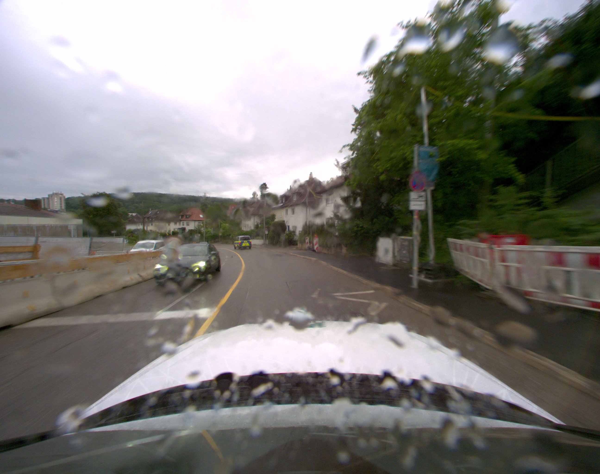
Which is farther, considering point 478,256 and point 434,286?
point 434,286

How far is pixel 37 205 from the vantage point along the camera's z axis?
107ft

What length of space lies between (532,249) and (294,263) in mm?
10946

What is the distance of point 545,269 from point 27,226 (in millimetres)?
38382

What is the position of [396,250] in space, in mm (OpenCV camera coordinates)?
(4033, 644, 9858)

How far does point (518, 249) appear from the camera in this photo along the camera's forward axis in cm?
452

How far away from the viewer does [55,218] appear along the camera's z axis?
3232cm

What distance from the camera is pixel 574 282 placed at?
4567 millimetres

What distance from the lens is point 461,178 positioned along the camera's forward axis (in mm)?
8178

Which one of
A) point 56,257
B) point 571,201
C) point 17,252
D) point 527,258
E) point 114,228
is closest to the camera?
point 527,258

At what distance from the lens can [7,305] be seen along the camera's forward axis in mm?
4329

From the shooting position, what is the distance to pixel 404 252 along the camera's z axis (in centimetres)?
931

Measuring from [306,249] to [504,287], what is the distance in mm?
19422

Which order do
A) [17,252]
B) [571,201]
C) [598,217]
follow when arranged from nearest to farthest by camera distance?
1. [598,217]
2. [571,201]
3. [17,252]

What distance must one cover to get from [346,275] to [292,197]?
3358 centimetres

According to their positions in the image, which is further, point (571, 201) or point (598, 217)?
point (571, 201)

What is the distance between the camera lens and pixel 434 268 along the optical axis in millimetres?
6638

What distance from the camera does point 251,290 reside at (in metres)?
7.32

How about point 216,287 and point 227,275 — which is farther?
point 227,275

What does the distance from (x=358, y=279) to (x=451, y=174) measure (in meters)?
4.95

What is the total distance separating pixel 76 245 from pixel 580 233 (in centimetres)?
2155

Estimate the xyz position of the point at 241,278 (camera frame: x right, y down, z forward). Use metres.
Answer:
(-2.72, 1.83, 9.75)

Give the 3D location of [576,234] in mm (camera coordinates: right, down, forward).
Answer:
(5547, -15, 4577)
